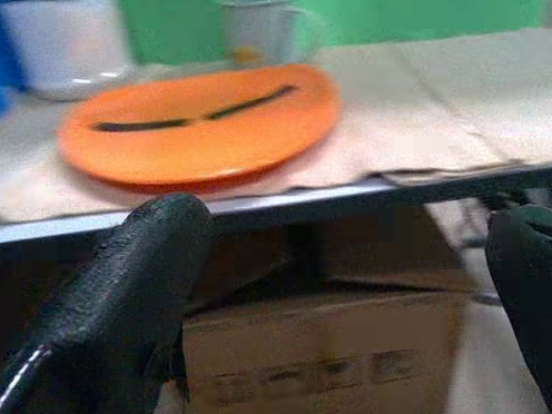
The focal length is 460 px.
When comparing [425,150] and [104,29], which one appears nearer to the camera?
[425,150]

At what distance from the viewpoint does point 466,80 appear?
444 millimetres

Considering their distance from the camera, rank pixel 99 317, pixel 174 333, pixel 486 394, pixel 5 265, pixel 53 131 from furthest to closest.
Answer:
pixel 486 394
pixel 53 131
pixel 5 265
pixel 174 333
pixel 99 317

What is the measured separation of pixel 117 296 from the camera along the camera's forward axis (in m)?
0.065

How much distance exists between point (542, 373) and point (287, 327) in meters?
0.433

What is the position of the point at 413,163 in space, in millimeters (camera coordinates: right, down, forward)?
(96, -31, 310)

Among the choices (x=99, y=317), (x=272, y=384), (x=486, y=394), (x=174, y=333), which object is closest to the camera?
(x=99, y=317)

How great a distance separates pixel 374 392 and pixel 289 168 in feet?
1.226

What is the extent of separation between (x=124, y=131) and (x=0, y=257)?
14.3cm

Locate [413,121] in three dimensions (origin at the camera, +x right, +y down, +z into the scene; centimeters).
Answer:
(11.5, -7.1, 37.1)

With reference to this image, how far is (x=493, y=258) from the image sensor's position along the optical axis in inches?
3.65

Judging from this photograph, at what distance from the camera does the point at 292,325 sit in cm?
49.3

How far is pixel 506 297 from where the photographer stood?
0.087 metres

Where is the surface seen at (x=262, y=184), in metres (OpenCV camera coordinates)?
(-0.009, -0.015, 0.305)

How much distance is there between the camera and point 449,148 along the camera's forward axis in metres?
0.326

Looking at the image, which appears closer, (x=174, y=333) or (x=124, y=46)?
(x=174, y=333)

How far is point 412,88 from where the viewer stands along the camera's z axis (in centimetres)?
43.7

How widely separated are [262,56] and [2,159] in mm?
260

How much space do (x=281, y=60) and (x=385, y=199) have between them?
0.253m

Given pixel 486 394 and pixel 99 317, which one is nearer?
pixel 99 317

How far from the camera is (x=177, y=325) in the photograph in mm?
86

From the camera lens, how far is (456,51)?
1.725 feet

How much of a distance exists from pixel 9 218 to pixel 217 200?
0.134m
